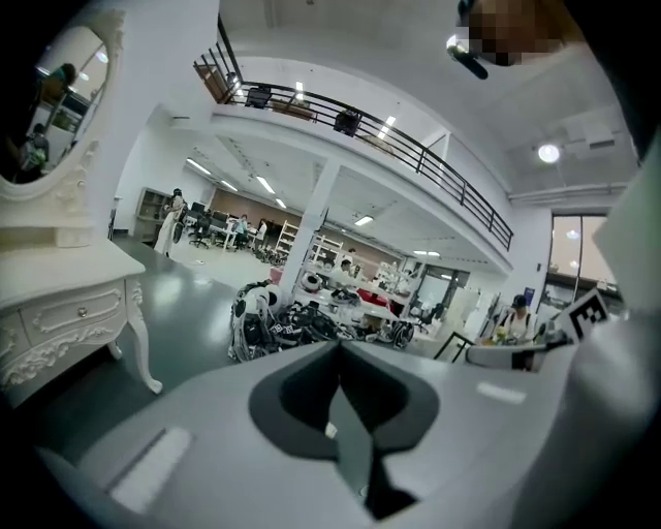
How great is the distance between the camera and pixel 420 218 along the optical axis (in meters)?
3.012

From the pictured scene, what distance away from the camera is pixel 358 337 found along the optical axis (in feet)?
7.009

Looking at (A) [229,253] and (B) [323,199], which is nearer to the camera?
(B) [323,199]

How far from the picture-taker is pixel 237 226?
4769 mm

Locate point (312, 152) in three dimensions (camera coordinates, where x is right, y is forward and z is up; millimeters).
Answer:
(-324, 1967, 1634)

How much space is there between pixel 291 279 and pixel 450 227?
297.9 centimetres

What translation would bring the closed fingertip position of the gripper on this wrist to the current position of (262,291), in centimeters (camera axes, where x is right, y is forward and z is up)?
(-78.3, 146.4, -24.7)

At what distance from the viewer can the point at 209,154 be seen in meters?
2.878

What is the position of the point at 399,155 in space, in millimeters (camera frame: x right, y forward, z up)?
(1214, 2449, 2050)

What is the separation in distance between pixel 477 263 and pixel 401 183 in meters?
4.013

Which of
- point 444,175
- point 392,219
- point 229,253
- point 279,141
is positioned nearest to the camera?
point 279,141

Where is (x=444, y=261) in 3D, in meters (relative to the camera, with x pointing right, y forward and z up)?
(3.991, 4.951, 0.080)

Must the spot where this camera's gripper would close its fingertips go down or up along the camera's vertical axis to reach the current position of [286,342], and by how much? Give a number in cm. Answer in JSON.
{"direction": "down", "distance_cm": 69.3}

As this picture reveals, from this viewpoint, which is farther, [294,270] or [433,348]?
[433,348]

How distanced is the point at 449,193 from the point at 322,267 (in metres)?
2.863

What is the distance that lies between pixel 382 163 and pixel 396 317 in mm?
2575

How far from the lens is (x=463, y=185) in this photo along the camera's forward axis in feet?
8.541

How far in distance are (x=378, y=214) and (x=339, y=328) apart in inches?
115.78

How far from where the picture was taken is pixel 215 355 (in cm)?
92.0

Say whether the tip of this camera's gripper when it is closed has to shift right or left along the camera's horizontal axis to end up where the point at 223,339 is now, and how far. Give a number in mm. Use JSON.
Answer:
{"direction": "left", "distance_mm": 999}

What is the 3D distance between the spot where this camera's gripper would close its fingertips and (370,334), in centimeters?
238.5

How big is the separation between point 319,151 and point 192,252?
366.7cm

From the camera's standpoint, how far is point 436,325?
4.197 meters

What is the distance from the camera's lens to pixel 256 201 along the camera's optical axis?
5.594 m

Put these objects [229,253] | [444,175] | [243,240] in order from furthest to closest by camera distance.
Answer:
[243,240]
[229,253]
[444,175]

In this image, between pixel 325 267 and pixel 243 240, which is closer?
pixel 325 267

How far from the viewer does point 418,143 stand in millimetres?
2292
